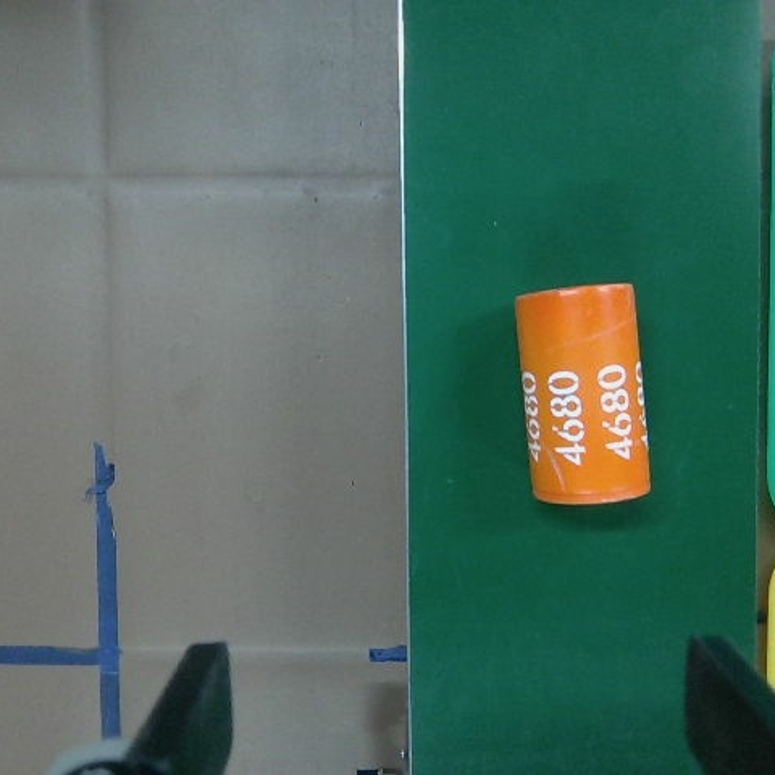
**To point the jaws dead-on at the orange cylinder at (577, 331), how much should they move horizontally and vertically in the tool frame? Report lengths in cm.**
5.5 cm right, 6.8 cm up

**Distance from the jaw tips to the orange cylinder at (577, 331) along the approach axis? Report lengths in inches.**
5.2 in

